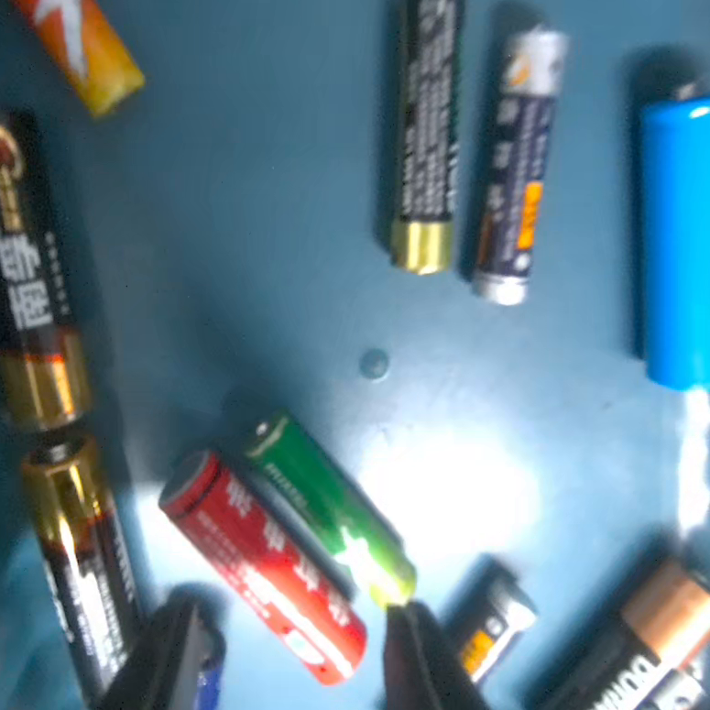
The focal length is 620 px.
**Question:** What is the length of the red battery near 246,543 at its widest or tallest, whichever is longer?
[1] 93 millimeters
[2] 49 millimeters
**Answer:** [2]

